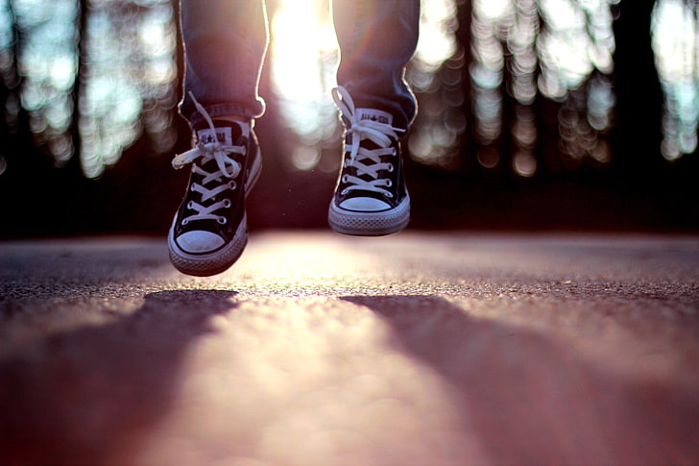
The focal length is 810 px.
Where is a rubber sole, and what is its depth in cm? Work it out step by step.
Pixel: (370, 220)
Edge pixels: (327, 222), (409, 218)
Apparent span = sqrt((409 - 327)**2 + (222 - 218)**2) = 82 px
Real span ~ 9.9 cm
Depth = focal length * real span / apparent span = 810 * 9.9 / 82 = 97.8 cm
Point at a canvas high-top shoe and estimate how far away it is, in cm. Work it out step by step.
Pixel: (214, 198)
Edge pixels: (197, 275), (231, 121)
Apparent span = sqrt((231 - 197)**2 + (275 - 121)**2) = 158 px
Real span ~ 19.2 cm
Depth = focal length * real span / apparent span = 810 * 19.2 / 158 = 98.4 cm
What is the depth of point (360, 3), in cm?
103.0
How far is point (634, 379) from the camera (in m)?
0.54
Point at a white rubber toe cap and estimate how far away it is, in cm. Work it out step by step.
Pixel: (364, 205)
Edge pixels: (340, 204), (390, 206)
Apparent span = sqrt((390 - 340)**2 + (206 - 204)**2) = 50 px
Real span ~ 6.1 cm
Depth = focal length * real span / apparent span = 810 * 6.1 / 50 = 98.8 cm
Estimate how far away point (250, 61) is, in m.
1.05
